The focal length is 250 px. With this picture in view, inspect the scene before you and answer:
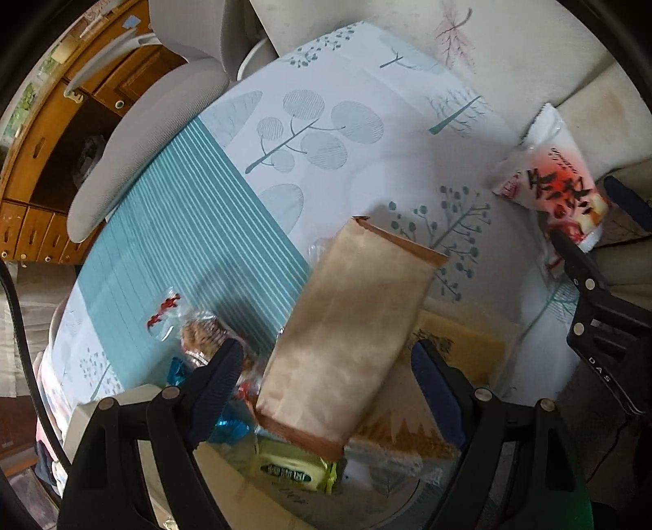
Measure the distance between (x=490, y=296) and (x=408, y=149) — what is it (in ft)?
0.38

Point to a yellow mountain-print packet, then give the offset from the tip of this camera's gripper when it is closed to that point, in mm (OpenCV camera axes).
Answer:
[452,354], offset (72, 9, -7)

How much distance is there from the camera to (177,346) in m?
0.17

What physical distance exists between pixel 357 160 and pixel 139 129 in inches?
8.15

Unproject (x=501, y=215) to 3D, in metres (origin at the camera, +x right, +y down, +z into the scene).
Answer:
(0.128, -0.045, 0.146)

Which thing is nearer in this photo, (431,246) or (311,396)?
(311,396)

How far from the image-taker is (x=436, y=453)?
0.12m

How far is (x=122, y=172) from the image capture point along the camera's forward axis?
160mm

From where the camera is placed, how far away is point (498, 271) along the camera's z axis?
14.6cm

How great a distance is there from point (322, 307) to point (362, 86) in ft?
0.56

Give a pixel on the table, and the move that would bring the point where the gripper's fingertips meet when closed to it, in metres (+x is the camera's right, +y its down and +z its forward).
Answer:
[326,134], offset (0.001, -0.135, 0.028)

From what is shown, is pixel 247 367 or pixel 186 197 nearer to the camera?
pixel 247 367

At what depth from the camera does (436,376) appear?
0.08 metres

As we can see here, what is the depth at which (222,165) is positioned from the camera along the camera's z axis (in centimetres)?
16.5

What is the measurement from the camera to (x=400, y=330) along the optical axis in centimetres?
11.5

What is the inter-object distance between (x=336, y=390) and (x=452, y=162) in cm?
16.4

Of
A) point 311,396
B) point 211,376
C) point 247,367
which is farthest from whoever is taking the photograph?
point 247,367

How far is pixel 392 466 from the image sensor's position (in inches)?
4.95

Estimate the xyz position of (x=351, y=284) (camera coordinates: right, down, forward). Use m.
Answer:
(0.012, 0.004, 0.117)
